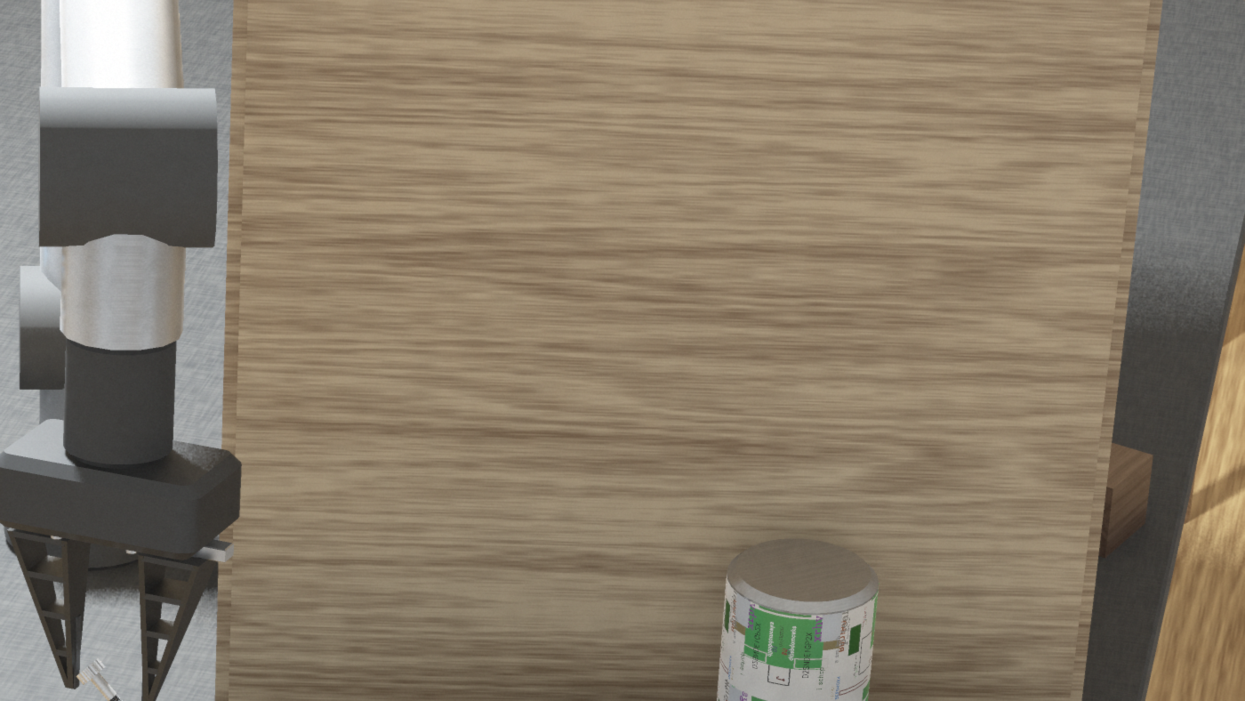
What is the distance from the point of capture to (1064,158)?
2242 mm

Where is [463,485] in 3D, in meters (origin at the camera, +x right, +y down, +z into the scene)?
(-0.078, 0.066, 2.296)

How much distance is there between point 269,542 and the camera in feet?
7.557

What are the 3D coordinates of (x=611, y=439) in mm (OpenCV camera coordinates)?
(-5, 44, 2291)

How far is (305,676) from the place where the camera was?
2.336 m

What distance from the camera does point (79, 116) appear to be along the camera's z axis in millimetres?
1881

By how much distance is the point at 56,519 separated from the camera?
1.935 m

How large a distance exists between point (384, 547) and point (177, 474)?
15.28 inches

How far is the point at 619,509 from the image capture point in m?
2.307

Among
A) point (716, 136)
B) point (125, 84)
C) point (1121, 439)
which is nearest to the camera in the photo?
point (125, 84)

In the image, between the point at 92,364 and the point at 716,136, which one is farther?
the point at 716,136

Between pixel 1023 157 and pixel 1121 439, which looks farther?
pixel 1121 439

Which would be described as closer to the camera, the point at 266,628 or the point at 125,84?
the point at 125,84

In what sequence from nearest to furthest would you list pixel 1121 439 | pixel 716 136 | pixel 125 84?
pixel 125 84 < pixel 716 136 < pixel 1121 439

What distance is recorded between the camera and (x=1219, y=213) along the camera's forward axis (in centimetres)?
299.7

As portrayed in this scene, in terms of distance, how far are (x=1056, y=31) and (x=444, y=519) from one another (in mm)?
385

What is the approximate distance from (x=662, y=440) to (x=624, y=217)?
121 millimetres

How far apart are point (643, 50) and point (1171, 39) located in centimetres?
113.6

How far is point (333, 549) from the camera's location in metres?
2.307

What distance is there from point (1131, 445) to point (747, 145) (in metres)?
0.529

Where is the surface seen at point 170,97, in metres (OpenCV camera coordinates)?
(-0.183, -0.102, 1.895)

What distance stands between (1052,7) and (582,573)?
369 millimetres

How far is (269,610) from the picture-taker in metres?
2.319
